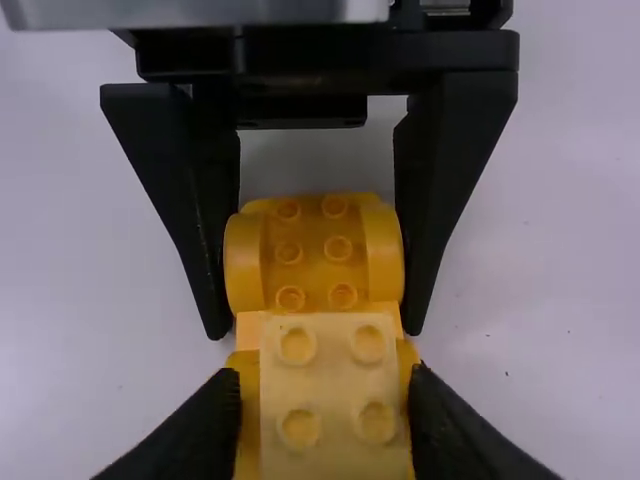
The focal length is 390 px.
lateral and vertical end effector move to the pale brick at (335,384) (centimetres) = right: 0.2, up: 0.9
